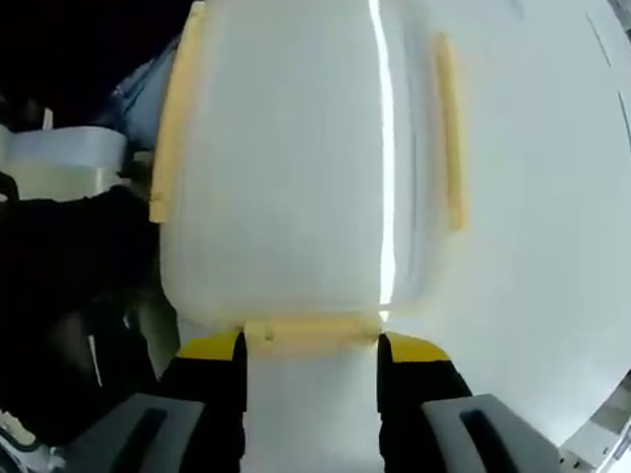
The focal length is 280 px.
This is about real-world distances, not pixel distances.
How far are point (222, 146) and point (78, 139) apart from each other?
11.99 inches

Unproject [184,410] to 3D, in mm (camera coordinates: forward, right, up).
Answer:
(56, -33, -45)

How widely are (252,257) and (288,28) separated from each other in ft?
0.42

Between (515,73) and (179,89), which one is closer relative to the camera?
(179,89)

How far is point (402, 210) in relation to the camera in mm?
140

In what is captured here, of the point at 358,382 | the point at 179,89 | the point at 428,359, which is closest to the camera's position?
the point at 428,359

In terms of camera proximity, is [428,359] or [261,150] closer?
[428,359]

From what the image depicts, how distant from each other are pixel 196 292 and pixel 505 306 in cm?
19.1

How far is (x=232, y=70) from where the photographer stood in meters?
0.12

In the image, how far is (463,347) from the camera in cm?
15.1

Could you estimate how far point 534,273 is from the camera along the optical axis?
0.526 ft

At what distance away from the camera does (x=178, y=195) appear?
0.12 meters

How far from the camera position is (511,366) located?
0.16 metres

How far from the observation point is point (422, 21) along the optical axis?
13.7 centimetres

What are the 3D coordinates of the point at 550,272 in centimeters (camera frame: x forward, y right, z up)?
(16.6, 18.9, -3.3)

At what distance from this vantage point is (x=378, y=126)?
13.4cm

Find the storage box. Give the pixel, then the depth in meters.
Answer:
[302, 145], 0.128 meters

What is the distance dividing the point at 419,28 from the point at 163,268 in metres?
0.21
